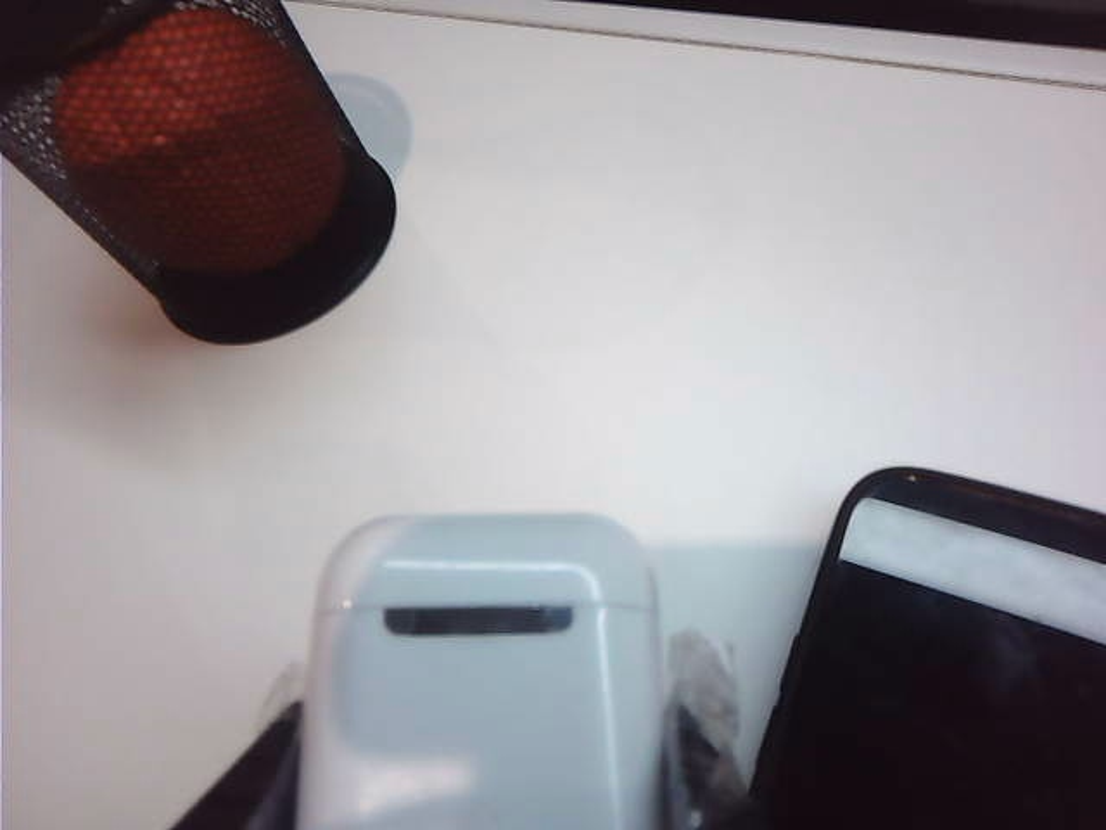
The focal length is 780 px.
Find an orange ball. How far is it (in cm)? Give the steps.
Position in the image: (197, 128)
Edge pixels: (135, 33), (274, 264)
Apparent span = √((274 - 135)² + (264 - 33)²) = 270 px
True span ≈ 6.8 cm
Depth = focal length × true span / apparent span = 780 × 6.8 / 270 = 19.6 cm
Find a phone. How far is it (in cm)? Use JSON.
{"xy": [942, 704], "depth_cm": 13.9}
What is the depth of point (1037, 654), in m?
0.139
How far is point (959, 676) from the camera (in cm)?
14.1
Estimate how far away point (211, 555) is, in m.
0.205
